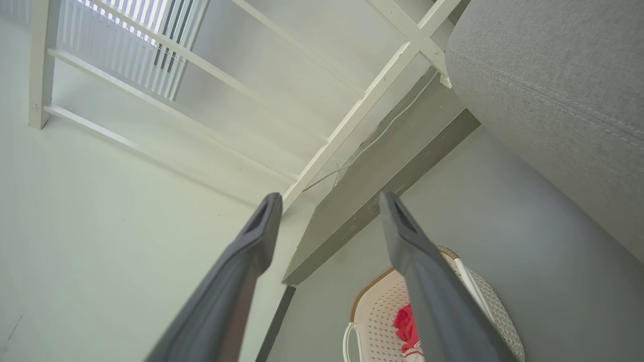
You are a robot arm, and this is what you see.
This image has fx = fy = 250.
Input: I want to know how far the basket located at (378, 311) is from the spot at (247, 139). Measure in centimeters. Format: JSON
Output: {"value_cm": 83.9}
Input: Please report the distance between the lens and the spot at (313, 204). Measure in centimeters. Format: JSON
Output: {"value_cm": 114.3}
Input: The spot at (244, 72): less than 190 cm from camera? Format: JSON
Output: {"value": true}
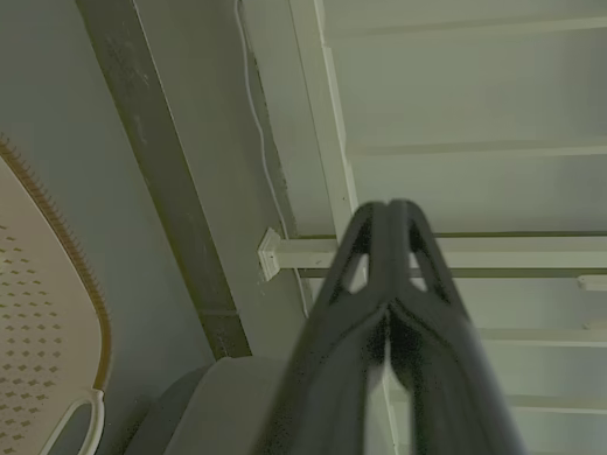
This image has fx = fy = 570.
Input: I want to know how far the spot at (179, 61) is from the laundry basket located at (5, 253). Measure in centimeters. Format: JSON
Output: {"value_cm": 37.4}
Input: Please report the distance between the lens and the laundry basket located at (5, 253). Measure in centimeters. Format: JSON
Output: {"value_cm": 50.3}
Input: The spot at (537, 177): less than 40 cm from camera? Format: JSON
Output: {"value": false}
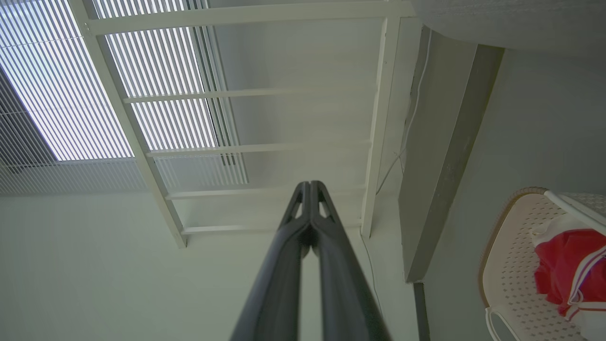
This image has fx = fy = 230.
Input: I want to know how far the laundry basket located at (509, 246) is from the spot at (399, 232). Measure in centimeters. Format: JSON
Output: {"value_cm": 64.1}
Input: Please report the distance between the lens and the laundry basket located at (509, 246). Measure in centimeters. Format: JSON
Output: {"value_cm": 42.5}
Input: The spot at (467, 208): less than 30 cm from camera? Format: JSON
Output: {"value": false}
